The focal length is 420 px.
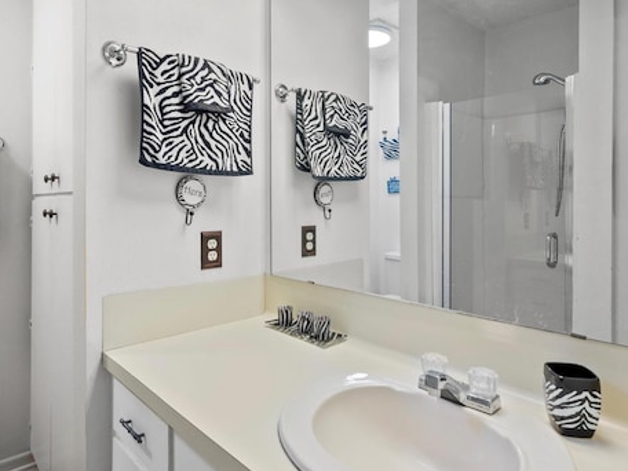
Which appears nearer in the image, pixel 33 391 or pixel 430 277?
pixel 430 277

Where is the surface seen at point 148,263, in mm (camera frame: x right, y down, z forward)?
(-499, 82, 1229)

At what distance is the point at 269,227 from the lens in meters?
1.53

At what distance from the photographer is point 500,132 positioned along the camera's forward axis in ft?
3.27

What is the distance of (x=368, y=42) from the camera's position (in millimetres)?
1255

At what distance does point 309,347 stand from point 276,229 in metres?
0.45

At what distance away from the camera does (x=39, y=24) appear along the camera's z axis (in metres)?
1.48

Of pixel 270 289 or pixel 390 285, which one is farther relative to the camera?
pixel 270 289

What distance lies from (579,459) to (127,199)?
3.79 ft

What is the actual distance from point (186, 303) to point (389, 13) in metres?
1.08

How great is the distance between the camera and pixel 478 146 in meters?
1.04

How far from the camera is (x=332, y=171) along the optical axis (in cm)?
139

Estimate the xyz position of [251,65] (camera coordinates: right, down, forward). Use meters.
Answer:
(-0.23, -0.61, 1.45)

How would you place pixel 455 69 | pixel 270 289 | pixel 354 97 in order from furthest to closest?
pixel 270 289 > pixel 354 97 > pixel 455 69

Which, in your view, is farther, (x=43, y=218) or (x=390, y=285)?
(x=43, y=218)

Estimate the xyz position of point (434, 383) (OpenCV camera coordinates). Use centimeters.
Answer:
(25, 31, 94)

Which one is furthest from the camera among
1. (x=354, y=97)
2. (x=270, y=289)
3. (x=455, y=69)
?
(x=270, y=289)

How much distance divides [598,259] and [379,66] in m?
0.74

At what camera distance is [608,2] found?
834mm

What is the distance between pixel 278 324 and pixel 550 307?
78cm

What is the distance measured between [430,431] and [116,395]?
809mm

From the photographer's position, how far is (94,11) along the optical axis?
1060 mm

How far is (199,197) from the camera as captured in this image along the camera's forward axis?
1.31 meters
